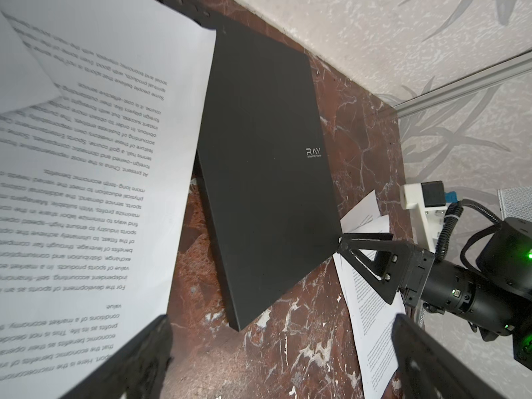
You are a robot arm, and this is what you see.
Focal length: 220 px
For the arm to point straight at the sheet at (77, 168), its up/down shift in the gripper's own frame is 33 mm up.
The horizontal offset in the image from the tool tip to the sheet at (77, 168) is 146 mm left.
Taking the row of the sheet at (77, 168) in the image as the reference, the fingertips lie below it.
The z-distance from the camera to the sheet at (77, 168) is 162 mm.
